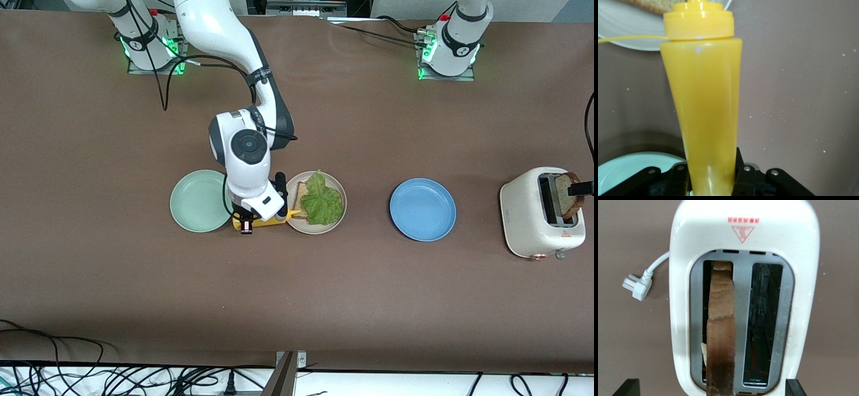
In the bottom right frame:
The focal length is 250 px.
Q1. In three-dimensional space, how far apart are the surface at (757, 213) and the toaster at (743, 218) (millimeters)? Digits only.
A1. 12

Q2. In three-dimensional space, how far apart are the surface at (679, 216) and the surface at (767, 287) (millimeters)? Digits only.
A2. 101

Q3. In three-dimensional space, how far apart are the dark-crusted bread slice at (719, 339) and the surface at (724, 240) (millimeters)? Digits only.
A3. 80

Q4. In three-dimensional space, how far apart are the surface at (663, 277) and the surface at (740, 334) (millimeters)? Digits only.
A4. 196

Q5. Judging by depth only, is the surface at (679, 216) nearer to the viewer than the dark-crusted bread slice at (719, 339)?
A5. no

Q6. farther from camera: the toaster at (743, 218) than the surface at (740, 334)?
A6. no

